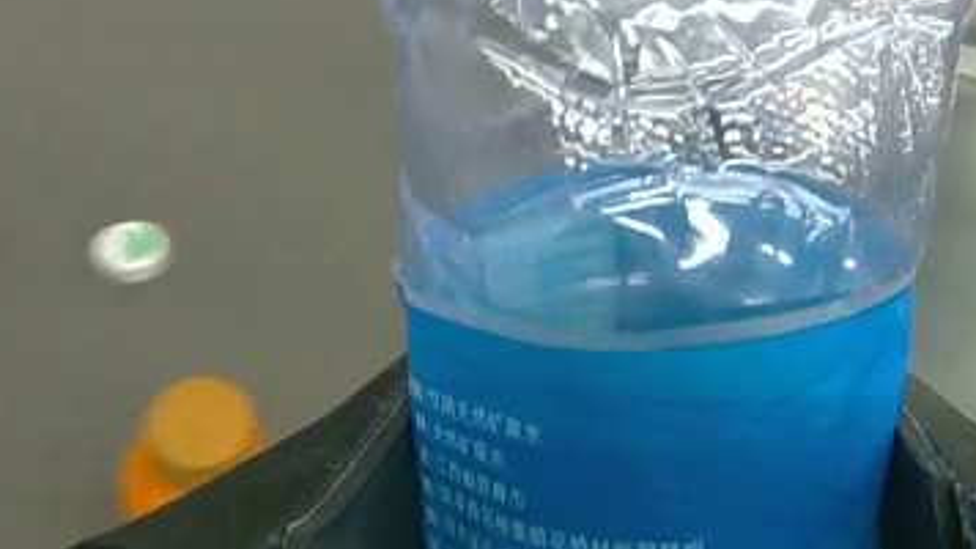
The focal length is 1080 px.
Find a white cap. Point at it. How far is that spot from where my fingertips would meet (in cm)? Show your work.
Where the fingertips would meet: pixel (651, 359), depth ~ 14.9 cm
White cap: pixel (127, 253), depth ~ 55.6 cm
Ahead = object depth - fingertip depth = 55.6 - 14.9 = 40.7 cm
Right of the fingertips ~ -27.1 cm
Down from the fingertips ~ -0.2 cm
Total distance = sqrt(ahead**2 + right**2 + down**2) = sqrt(40.7**2 + (-27.1)**2 + (-0.2)**2) = 48.9 cm
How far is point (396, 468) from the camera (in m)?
0.104
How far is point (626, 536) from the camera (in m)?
0.098
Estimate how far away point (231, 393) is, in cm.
40.7
